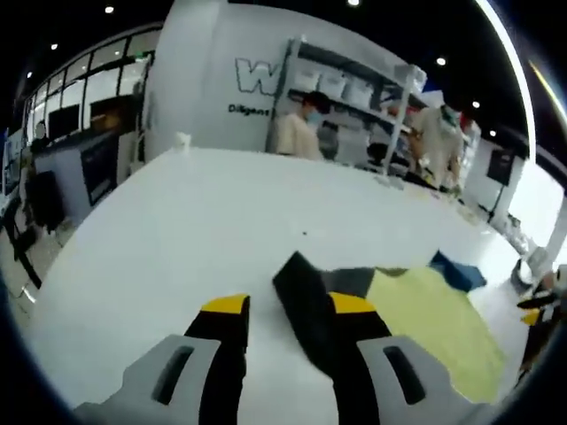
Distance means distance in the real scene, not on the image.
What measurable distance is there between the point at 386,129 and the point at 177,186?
3113 millimetres

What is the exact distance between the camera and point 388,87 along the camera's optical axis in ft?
6.656

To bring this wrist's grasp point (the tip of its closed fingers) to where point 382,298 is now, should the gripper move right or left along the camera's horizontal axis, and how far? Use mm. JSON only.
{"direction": "right", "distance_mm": 146}

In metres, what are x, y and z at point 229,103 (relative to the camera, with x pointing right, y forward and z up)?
(-0.753, 2.031, 1.395)

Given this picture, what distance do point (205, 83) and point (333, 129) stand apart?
188.6cm

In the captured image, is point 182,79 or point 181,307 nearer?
point 181,307

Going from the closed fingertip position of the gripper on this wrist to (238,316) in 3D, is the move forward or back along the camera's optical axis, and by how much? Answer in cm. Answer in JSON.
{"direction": "back", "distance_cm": 4.5}

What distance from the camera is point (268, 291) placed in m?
0.232

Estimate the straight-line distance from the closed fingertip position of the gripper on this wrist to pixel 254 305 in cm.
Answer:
11.3

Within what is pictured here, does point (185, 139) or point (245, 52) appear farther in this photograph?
point (245, 52)

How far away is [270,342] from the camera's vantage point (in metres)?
0.171

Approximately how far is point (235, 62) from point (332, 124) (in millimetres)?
1618

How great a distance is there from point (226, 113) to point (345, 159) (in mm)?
1581

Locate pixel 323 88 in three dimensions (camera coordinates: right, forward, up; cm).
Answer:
(39.1, 171.5, 135.0)

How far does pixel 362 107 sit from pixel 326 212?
193.4 cm

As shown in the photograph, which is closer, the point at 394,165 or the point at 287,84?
the point at 287,84

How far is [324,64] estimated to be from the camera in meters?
1.945

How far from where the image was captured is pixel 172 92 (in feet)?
5.128

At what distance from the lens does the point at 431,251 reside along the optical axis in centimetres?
39.8

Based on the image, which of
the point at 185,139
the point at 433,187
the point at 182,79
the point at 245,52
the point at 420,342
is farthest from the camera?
the point at 245,52

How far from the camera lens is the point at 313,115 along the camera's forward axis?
1.391m

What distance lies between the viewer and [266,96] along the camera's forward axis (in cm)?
210.2

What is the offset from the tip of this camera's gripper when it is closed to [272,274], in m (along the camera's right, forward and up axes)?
(-0.020, 0.135, -0.039)

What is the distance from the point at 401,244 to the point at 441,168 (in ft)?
4.109

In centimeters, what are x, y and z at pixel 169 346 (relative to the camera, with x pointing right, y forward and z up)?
(-4.5, 4.8, -5.2)

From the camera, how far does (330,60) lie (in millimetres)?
1745

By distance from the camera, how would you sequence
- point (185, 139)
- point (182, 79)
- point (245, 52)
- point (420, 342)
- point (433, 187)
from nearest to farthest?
point (420, 342)
point (185, 139)
point (433, 187)
point (182, 79)
point (245, 52)
